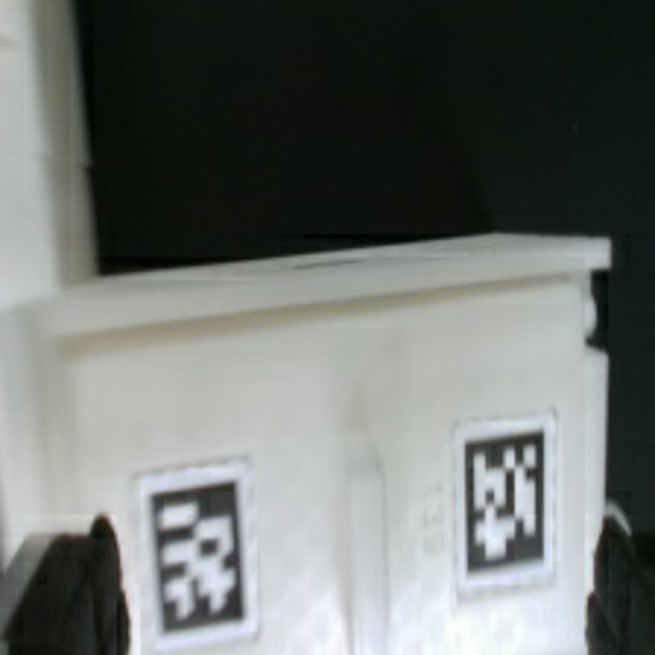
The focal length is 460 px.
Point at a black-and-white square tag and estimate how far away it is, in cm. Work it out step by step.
Position in the image: (504, 466)
Edges: (458, 505), (555, 503)
Span in the image = sqrt((555 - 458)**2 + (505 - 503)**2) = 97 px
Real span ~ 2.5 cm
Distance from the camera = focal length * real span / span in the image = 460 * 2.5 / 97 = 11.9 cm
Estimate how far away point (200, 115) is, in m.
0.15
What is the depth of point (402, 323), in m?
0.11
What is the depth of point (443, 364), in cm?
10.9
